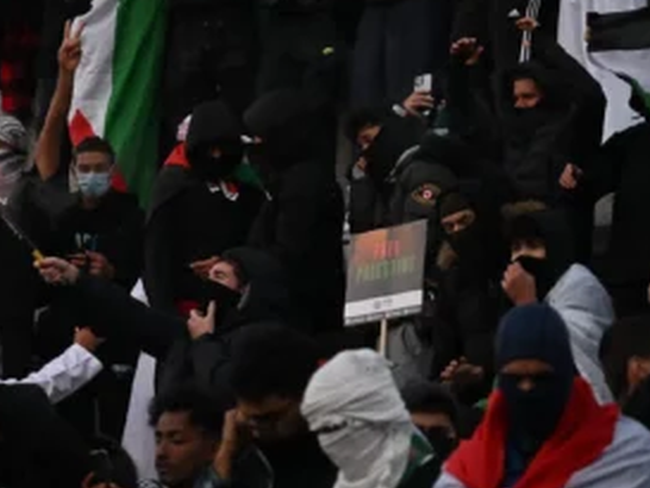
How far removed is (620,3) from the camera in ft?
52.0

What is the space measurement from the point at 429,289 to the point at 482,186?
471mm

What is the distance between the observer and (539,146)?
48.1ft

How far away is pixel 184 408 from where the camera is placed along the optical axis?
10.6 meters

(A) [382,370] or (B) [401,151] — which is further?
(B) [401,151]

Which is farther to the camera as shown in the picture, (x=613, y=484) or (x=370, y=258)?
(x=370, y=258)

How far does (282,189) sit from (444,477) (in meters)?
5.44

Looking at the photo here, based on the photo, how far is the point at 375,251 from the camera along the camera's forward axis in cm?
1337

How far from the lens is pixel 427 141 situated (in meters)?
14.6

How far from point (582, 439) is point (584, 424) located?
0.05 metres

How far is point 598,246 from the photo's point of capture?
1531 cm

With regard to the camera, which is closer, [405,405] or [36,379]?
[405,405]

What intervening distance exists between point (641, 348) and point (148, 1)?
663 centimetres

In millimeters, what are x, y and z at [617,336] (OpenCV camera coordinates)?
(1025, 326, 12017)

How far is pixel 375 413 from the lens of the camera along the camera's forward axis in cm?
979

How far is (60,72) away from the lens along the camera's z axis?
18.1m

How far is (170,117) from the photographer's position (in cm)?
1780

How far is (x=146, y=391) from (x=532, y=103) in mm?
2187

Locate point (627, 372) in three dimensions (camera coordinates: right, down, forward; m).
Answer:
(1.03, 0.44, 11.68)

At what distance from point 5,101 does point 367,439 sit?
9.19 meters

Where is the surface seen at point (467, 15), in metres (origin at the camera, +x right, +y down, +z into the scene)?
(0.68, -1.09, 16.32)
